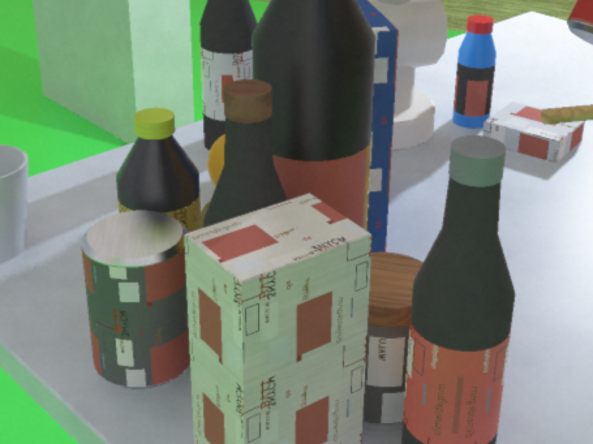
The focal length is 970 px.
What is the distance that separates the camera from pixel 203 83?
102.3 centimetres

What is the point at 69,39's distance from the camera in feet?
8.652

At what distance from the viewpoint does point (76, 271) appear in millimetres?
844

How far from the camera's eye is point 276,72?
0.659 metres

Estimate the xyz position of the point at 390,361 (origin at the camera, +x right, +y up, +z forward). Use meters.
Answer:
(0.062, -0.092, 0.644)

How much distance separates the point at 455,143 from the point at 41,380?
367 mm

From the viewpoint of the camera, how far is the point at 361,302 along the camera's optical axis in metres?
0.578

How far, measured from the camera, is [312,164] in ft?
2.247

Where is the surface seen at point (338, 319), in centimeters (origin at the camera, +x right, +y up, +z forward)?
(2.4, -5.7, 57.2)

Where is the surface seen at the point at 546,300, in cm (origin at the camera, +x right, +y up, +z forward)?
(20.9, -6.5, 81.1)

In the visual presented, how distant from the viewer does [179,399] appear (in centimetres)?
70.0

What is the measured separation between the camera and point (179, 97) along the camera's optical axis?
8.449ft

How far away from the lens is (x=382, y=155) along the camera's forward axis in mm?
818

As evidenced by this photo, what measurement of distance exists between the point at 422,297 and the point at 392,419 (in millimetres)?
140
